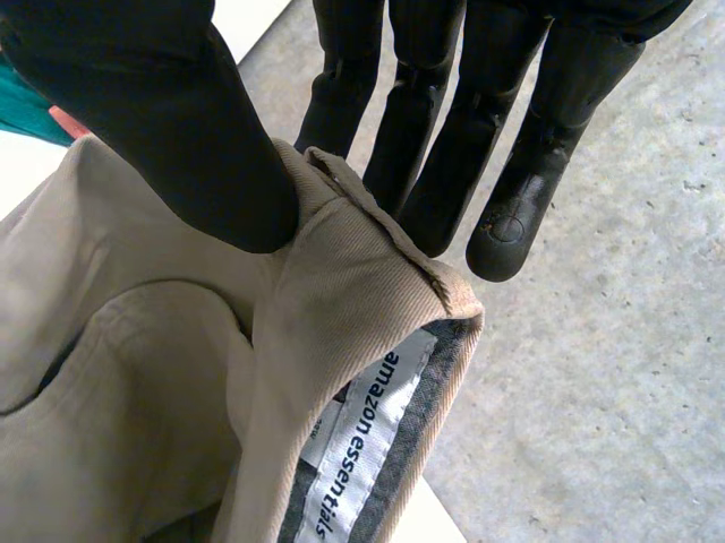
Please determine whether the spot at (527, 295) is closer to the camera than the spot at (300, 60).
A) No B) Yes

B

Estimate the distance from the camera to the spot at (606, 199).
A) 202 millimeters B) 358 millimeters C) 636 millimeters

C

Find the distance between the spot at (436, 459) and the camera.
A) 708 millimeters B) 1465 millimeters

A

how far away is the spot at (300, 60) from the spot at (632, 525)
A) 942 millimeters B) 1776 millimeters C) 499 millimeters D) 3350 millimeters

A

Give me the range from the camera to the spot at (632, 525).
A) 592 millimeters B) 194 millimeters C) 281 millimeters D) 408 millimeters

A

